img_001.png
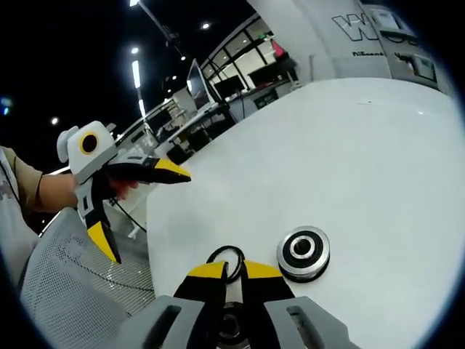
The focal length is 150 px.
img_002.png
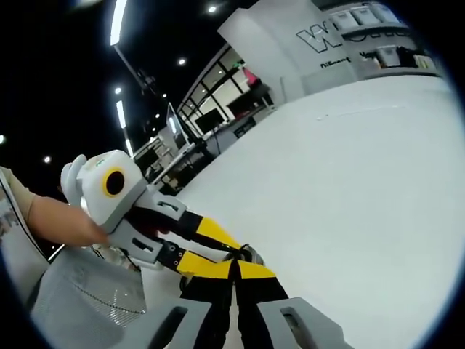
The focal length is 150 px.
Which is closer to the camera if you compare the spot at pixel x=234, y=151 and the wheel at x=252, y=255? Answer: the wheel at x=252, y=255
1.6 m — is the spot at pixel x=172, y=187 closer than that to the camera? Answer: no
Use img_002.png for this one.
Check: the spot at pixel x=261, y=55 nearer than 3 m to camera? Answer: yes
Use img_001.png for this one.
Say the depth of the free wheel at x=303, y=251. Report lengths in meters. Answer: 0.097 m
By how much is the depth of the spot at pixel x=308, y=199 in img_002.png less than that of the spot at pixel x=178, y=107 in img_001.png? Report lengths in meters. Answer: 3.687 m
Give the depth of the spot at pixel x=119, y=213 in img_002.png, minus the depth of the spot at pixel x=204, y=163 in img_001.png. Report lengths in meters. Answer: -0.288 m
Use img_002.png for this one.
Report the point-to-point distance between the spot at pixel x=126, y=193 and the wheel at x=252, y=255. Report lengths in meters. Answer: 0.133 m
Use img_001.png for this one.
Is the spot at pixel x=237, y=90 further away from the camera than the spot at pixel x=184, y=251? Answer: yes
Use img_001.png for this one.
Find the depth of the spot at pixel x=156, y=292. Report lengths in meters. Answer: 0.143 m
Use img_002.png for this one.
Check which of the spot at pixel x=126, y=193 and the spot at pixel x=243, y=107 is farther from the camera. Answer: the spot at pixel x=243, y=107
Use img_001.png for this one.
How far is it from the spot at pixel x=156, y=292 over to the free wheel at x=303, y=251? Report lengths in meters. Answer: 0.183 m
